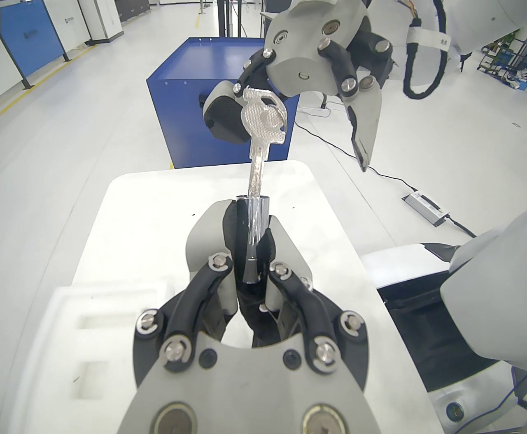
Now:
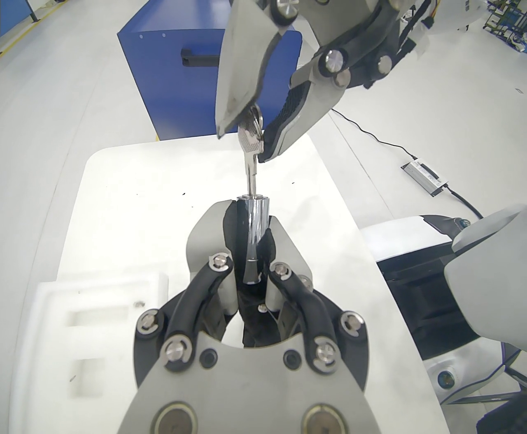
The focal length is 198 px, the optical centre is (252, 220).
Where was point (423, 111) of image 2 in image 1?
[420, 147]
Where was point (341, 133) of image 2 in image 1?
[342, 167]
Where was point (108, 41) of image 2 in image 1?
[133, 83]
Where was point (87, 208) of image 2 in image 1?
[106, 225]
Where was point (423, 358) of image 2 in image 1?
[428, 387]
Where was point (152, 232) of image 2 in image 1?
[163, 247]
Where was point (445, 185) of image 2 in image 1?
[447, 215]
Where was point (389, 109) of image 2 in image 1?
[387, 146]
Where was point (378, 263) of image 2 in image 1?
[379, 289]
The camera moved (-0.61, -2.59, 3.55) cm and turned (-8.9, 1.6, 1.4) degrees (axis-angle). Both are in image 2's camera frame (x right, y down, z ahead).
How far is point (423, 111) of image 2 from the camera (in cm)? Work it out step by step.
Match in image 1: (420, 147)
Lens distortion: too large to triangulate
Depth: about 179.6 cm
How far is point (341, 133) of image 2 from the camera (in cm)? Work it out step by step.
Match in image 1: (342, 167)
Lens distortion: small
Corrected for the turn = (342, 167) rotated by (8.9, -1.6, -1.4) degrees = (339, 131)
Disparity in x = 339 - 341 = -2 px, too small to triangulate
Depth: about 155.3 cm
